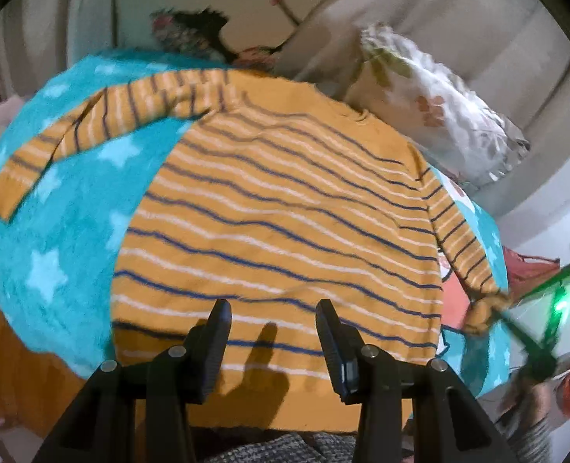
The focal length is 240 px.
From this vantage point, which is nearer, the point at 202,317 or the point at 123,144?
the point at 202,317

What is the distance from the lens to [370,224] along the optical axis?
287mm

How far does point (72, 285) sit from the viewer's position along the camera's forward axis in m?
0.147

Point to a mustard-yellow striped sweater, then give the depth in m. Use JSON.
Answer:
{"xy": [277, 231], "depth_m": 0.239}

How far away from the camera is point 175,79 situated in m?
0.289

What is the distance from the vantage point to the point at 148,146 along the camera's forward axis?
23.7cm

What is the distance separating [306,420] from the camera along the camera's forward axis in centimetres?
16.3

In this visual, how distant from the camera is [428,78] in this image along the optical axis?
0.323 m

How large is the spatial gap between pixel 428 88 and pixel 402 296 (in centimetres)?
38.3

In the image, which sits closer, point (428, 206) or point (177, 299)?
point (177, 299)

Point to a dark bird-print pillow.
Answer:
(195, 32)

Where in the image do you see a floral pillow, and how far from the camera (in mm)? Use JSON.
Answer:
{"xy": [433, 106], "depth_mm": 357}

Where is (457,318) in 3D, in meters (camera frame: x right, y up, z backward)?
(0.279, -0.134, -0.292)

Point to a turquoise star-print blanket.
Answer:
(55,235)

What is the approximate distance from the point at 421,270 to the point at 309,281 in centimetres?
17.4

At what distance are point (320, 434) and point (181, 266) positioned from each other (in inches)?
8.00

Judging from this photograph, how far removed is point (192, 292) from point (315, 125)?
291 mm

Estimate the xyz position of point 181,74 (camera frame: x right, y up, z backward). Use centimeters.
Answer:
(-16.3, 25.9, -30.2)

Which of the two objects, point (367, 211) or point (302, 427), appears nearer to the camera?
point (302, 427)

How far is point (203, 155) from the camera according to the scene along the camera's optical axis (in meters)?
0.251

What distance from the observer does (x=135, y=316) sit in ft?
0.523
